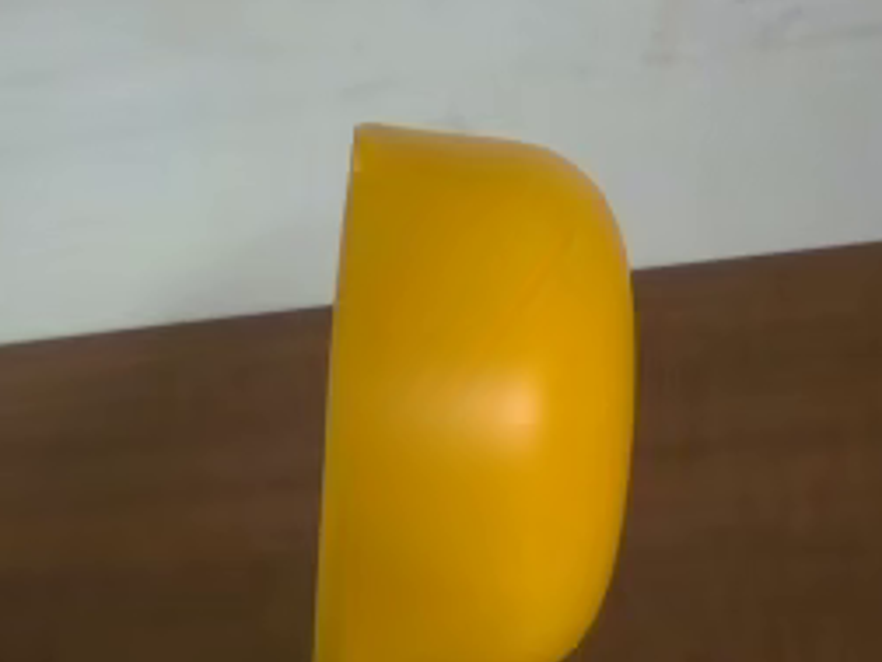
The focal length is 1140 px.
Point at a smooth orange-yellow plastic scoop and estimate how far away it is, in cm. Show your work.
Position in the image: (481, 331)
Edges: (328, 450), (625, 467)
Span in pixels = sqrt((625 - 328)^2 + (467 - 450)^2) = 297 px
True span ≈ 2.7 cm
Distance from the camera = focal length * true span / span in pixels = 1140 * 2.7 / 297 = 10.4 cm
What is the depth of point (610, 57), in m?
0.465
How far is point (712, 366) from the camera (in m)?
0.501
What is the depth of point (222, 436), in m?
0.551
